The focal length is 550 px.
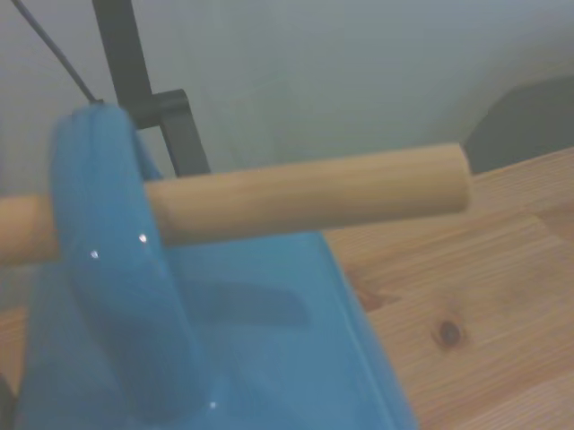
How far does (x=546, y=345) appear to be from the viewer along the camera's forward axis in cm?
32.1

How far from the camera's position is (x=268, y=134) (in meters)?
0.682

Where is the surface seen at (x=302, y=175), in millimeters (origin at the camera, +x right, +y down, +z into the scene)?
(2, -6, 74)

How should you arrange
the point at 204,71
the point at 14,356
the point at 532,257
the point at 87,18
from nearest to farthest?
the point at 14,356 → the point at 532,257 → the point at 87,18 → the point at 204,71

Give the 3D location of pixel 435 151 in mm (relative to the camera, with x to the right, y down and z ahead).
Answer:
(20, -9, 73)

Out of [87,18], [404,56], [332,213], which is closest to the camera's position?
[332,213]

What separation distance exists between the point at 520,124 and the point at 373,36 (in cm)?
34.7

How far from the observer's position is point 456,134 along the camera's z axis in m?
0.826

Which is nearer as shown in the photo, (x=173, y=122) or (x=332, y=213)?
(x=332, y=213)

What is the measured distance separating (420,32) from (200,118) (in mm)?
290

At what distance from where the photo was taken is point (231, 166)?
0.689m

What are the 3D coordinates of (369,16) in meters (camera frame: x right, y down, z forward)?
(0.097, -0.231, 0.635)

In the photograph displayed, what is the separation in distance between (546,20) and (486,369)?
61.8cm

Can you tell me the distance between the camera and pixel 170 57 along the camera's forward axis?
0.570 metres

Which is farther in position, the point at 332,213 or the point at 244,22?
the point at 244,22

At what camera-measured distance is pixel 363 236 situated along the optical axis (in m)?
0.380

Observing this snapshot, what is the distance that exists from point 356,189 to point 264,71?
22.64 inches

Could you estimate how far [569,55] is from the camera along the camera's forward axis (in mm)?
816

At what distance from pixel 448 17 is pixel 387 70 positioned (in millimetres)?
96

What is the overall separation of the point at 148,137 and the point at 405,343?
38.5 cm

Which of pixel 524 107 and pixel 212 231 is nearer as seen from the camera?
pixel 212 231

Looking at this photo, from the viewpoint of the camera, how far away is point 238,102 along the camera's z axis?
0.635 metres

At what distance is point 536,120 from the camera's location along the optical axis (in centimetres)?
88.0
